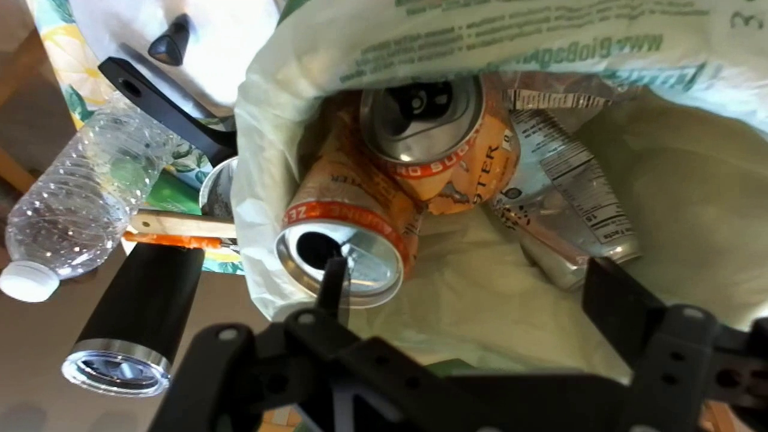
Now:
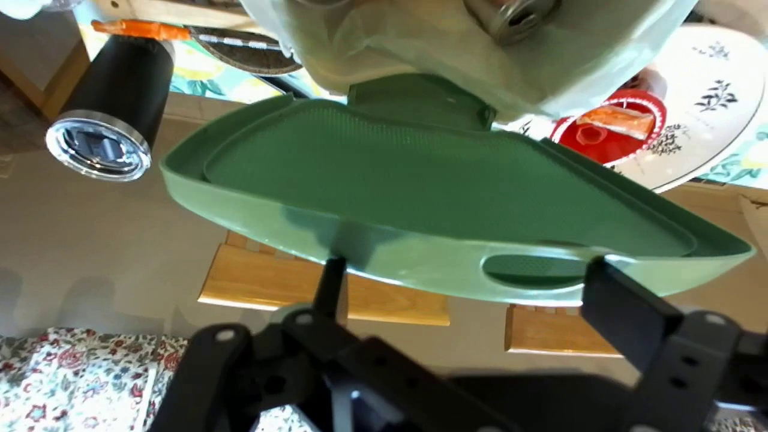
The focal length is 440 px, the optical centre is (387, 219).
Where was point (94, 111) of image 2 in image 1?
[113, 339]
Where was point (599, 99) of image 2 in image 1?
hidden
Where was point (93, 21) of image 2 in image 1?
[127, 232]
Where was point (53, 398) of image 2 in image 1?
out of view
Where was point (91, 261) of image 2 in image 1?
hidden
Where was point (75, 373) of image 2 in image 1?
out of view
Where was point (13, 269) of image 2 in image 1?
[39, 404]
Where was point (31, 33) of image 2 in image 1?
hidden
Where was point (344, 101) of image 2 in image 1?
hidden
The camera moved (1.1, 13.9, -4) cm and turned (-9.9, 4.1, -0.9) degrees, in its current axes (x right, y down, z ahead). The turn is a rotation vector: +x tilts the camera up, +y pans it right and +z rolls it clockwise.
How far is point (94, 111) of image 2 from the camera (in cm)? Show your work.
Same point in image 1: (113, 339)
Lens distortion: small
With the camera's turn undone = (113, 339) rotated by (9.9, -4.1, 0.9) degrees = (75, 259)
Parallax in y = 259 - 111 = 148 px
Pixels from centre = 259 - 219 = 40 px
Depth = (focal length × move down - pixels from centre × move ahead) / parallax = (440 × 13.9 - 40 × (-4)) / 148 = (6116 - (-160)) / 148 = 6276 / 148 = 42.4 cm
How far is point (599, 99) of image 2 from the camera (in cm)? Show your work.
Same point in image 1: hidden, so can't triangulate
Depth by eye ≈ 32.3 cm
